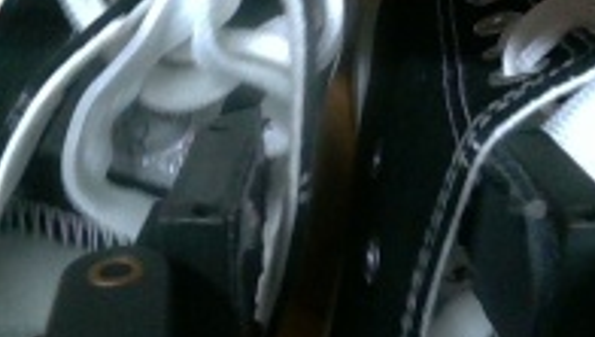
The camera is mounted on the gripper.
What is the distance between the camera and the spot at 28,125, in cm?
I'd say 11.2 centimetres.

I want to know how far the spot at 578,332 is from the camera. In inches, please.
I'd estimate 3.0 inches.

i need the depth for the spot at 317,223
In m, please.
Its depth is about 0.174 metres.

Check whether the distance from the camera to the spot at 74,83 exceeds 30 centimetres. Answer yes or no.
No.

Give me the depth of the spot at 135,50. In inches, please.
Depth: 4.5 inches.

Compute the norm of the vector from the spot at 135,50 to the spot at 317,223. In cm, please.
Roughly 7.7 centimetres in a straight line.

